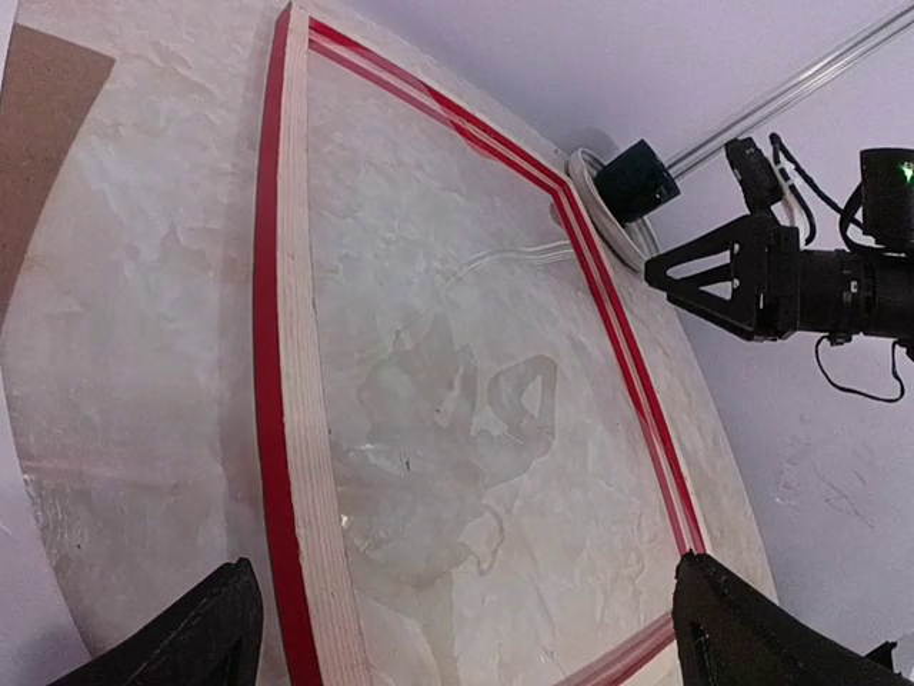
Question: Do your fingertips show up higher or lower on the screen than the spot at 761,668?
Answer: Higher.

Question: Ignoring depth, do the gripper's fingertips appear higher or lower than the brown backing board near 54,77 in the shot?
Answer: Lower.

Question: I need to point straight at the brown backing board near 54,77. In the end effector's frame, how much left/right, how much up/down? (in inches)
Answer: Left: 6.5 in; up: 4.9 in.

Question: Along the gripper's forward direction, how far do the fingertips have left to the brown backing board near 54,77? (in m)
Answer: About 0.110 m.

